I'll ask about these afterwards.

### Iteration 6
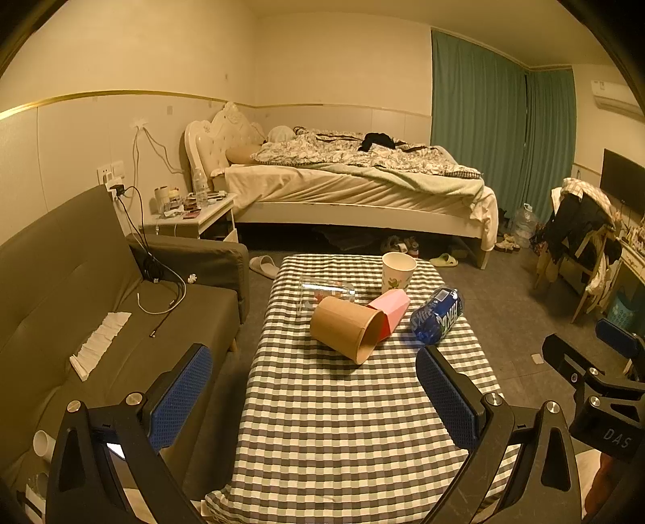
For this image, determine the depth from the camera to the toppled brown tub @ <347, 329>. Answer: 32.9 centimetres.
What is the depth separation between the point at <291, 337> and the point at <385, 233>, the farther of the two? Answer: 137.9 centimetres.

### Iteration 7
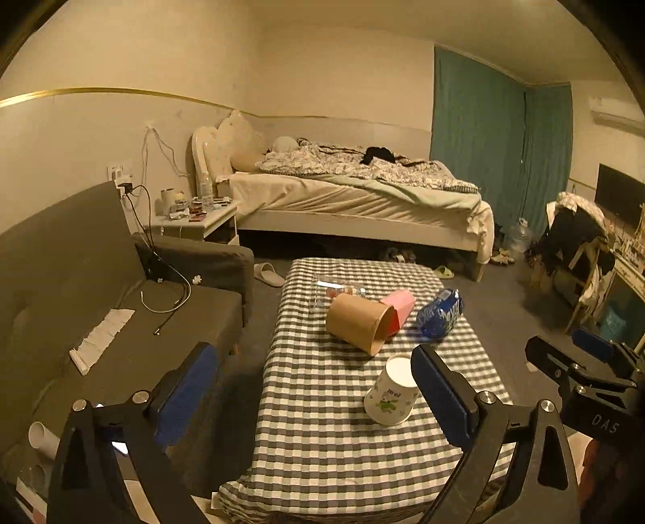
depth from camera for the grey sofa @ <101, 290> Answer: 64.6 centimetres.

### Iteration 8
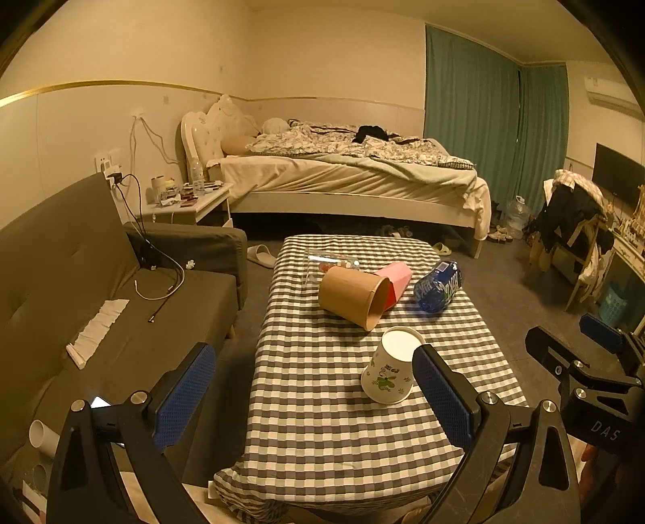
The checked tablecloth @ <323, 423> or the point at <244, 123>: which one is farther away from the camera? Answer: The point at <244, 123>.
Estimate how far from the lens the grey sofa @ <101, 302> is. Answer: 64.8 centimetres.
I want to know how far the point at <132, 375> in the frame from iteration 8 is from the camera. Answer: 46.9 centimetres.
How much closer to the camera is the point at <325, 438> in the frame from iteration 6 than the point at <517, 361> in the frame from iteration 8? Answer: 57.0 centimetres.
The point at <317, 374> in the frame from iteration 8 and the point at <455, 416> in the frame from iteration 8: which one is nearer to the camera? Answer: The point at <455, 416> in the frame from iteration 8.
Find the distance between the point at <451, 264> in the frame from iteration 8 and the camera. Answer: 41.9 centimetres.
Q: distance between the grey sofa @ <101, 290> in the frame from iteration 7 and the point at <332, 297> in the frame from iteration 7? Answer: 81.3 centimetres.
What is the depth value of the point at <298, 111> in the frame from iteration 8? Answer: 242.3 centimetres.
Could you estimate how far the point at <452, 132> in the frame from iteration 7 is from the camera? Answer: 238.7 centimetres.
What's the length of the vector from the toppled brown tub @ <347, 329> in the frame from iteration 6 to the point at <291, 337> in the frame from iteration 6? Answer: 11.4 centimetres.
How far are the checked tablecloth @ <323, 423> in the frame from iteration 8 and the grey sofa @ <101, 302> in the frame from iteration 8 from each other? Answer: 87.7 centimetres.
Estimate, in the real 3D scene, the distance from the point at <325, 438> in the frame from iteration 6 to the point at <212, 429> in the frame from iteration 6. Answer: 64.1 centimetres.
